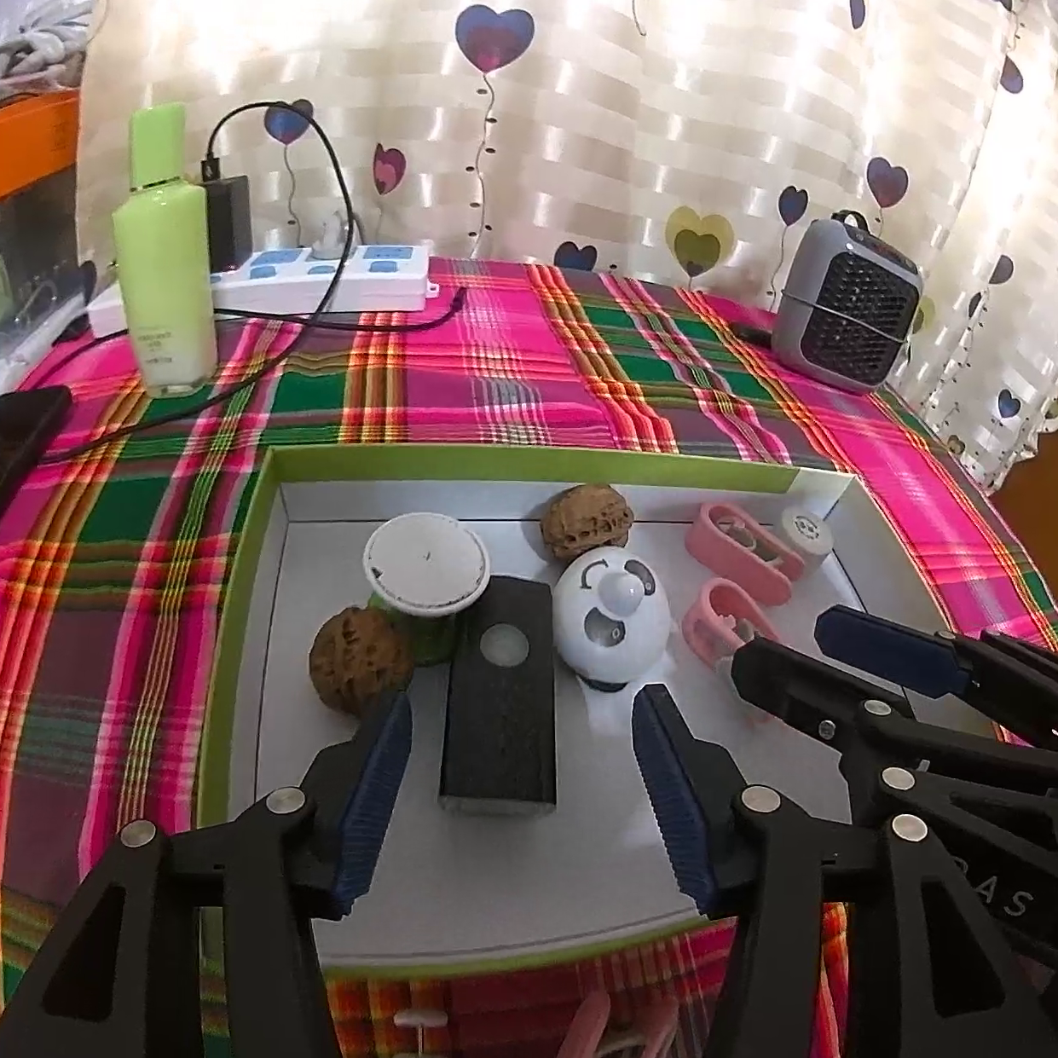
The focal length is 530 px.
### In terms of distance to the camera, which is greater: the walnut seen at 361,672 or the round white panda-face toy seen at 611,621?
The round white panda-face toy

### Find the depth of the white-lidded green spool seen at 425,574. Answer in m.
0.133 m

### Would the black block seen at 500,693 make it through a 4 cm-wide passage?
Yes

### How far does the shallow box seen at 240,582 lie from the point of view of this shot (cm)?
12.4 cm

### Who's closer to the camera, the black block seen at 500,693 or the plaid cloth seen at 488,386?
The black block

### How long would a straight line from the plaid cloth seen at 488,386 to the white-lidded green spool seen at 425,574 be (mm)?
149 mm

